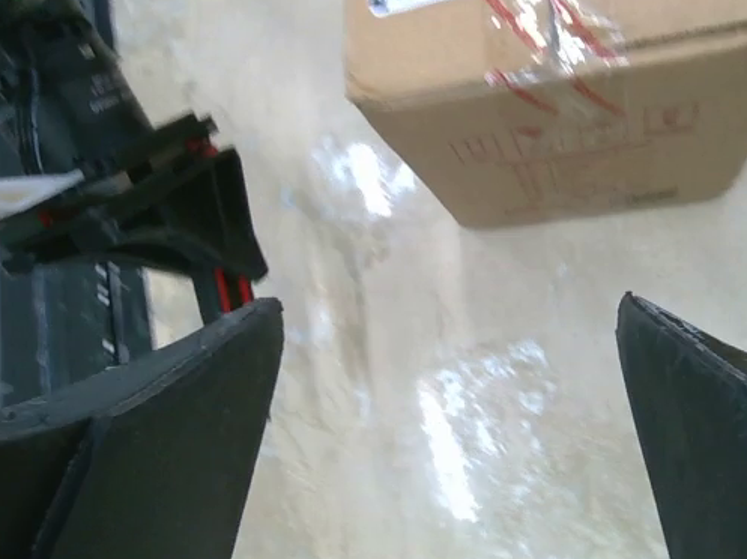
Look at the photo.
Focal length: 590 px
[request] Exercise: find the lateral displacement from the fingertips to the box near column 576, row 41. [millimeters] Answer in a sentence.
[reply] Centering the tool tip on the box calls for a sideways translation of 49mm to the right.
[request] Estimate the camera's range to the box. [millimeters] Answer in a sentence.
[reply] The range from the camera to the box is 227mm.
